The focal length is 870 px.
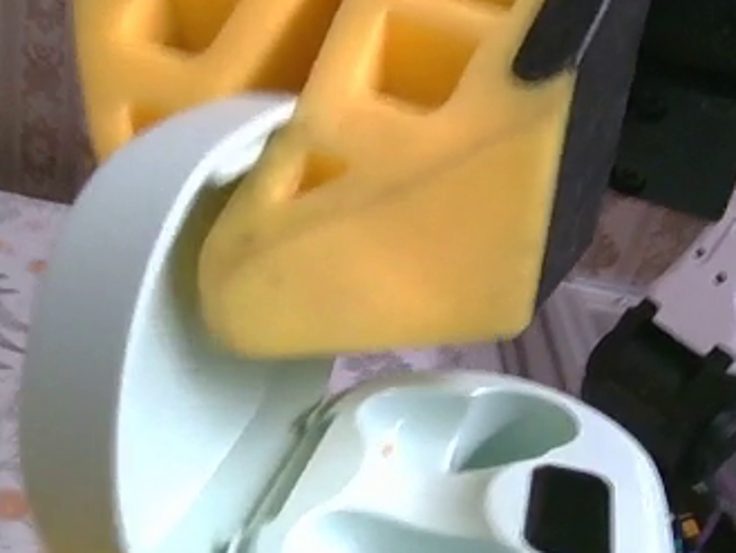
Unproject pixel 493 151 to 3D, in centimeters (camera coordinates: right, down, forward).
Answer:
(1.1, -1.1, 7.9)

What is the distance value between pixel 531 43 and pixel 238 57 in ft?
0.095

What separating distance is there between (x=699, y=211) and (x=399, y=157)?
79 millimetres

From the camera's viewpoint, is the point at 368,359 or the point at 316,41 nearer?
the point at 316,41

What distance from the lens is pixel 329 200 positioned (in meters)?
0.079

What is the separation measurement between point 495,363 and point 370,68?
594mm

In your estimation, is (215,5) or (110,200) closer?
(110,200)

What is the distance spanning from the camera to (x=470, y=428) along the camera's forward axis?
0.093 metres

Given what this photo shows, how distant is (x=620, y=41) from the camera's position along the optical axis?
0.308ft

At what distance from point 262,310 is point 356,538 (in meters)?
0.022

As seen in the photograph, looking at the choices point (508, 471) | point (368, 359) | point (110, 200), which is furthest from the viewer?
point (368, 359)

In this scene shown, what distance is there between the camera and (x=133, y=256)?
0.059 meters

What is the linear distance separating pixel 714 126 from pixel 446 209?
0.068m

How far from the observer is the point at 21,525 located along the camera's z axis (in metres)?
0.447

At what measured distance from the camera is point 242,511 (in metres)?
0.079

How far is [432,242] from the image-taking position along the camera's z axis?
8.4 cm

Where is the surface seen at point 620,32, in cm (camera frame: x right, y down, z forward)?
(2.7, -2.6, 9.2)

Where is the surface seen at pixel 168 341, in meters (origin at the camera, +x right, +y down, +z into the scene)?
(-0.016, 0.005, 0.072)

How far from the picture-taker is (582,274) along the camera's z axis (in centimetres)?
81.7

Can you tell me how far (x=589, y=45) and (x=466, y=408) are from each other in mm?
39

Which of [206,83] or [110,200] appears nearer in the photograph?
[110,200]

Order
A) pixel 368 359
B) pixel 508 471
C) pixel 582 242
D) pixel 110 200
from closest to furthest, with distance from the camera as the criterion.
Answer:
pixel 110 200 < pixel 508 471 < pixel 582 242 < pixel 368 359

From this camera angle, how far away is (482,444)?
9.3 centimetres
